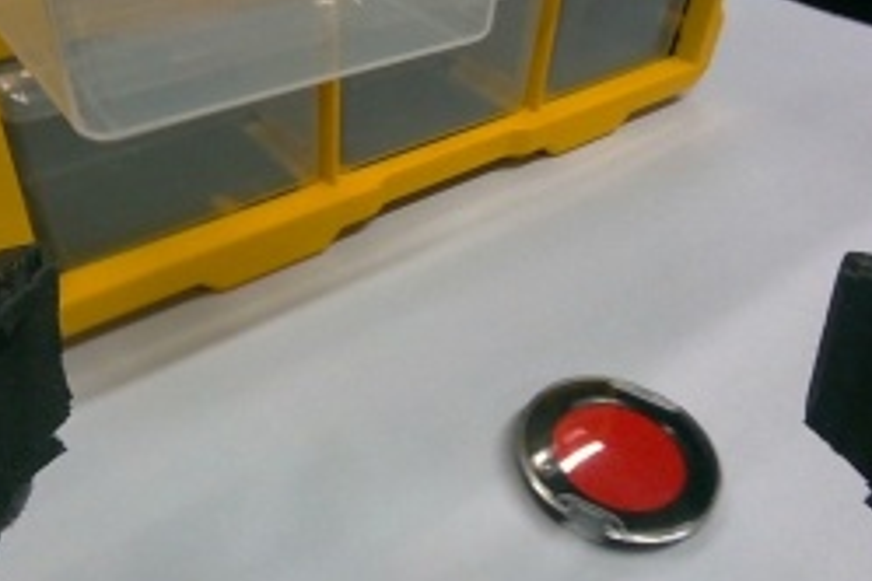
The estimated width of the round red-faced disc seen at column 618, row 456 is 4.0 centimeters.
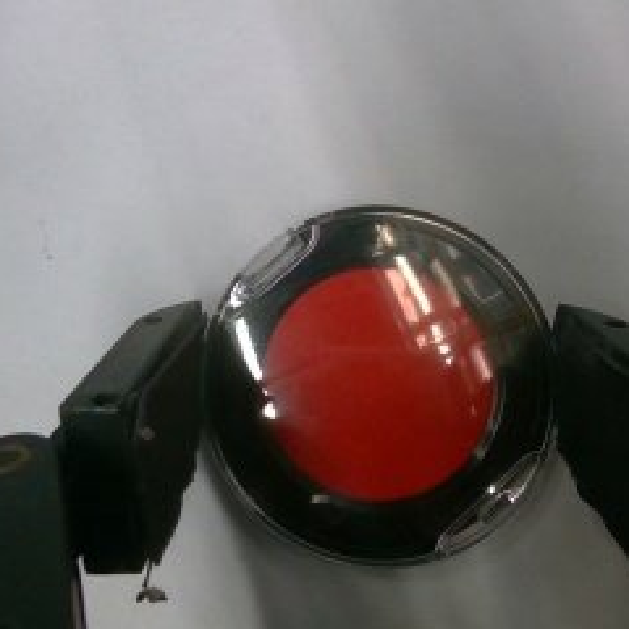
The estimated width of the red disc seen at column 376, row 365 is 3.4 centimeters.
